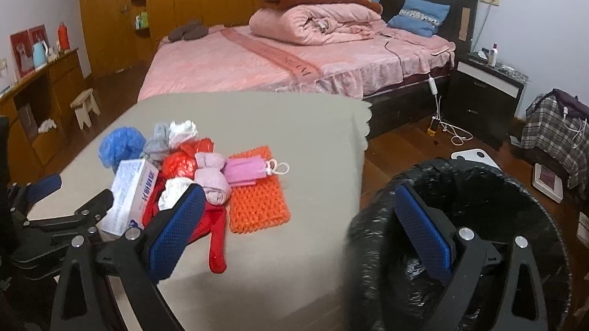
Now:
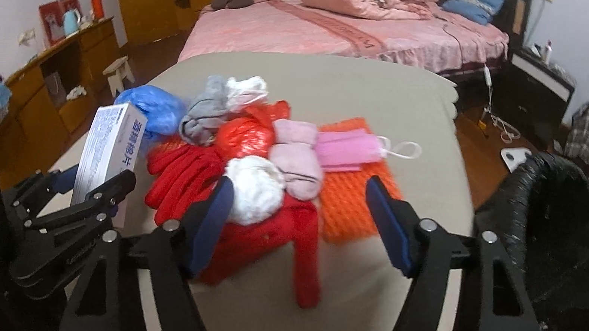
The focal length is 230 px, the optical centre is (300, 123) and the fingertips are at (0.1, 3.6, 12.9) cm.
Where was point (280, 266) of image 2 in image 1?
[202, 247]
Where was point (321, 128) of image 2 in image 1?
[234, 156]
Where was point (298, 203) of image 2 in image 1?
[213, 207]
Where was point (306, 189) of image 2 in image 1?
[216, 197]
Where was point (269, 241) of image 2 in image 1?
[196, 231]
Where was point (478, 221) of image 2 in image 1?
[354, 220]
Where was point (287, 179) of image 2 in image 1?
[205, 192]
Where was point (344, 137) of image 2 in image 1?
[244, 162]
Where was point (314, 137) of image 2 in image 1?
[222, 163]
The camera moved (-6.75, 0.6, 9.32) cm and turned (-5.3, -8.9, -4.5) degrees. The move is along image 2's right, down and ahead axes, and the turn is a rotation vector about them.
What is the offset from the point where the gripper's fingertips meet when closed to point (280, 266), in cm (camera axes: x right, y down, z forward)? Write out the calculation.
Match in image 1: (202, 247)
Lens distortion: too large to triangulate
Depth ~ 14.1 cm
Right of the camera ~ -1.4 cm
Down from the camera ~ 10.2 cm
Offset = (right, down, depth) - fingertips = (-1.4, 10.2, 14.1) - (0.1, 3.6, 12.9) = (-1.5, 6.6, 1.2) cm
If I closed now, would that point be between the fingertips? no
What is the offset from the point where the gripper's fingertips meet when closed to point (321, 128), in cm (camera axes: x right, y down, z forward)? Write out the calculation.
Match in image 1: (234, 156)
Lens distortion: small
Corrected for the turn = (234, 156) rotated by (5.3, 8.9, 4.5) degrees = (270, 130)
Shift in x = 270 - 321 = -51 px
Pixels from centre = 270 - 300 = -30 px
Depth = (focal length * move right - pixels from centre * move ahead) / shift = (230 * (-6.75) - (-30) * 9.32) / (-51) = (-1552.5 - (-279.6)) / (-51) = -1272.9 / (-51) = 25.0 cm
Right of the camera = (x - centre x) * depth / focal length = (321 - 300) * 25.0 / 230 = 2.3 cm
Down from the camera = (y - centre y) * depth / focal length = (128 - 123) * 25.0 / 230 = 0.5 cm
Offset = (right, down, depth) - fingertips = (2.3, 0.5, 25.0) - (0.1, 3.6, 12.9) = (2.2, -3.1, 12.1) cm
If I closed now, would that point be between the fingertips? no
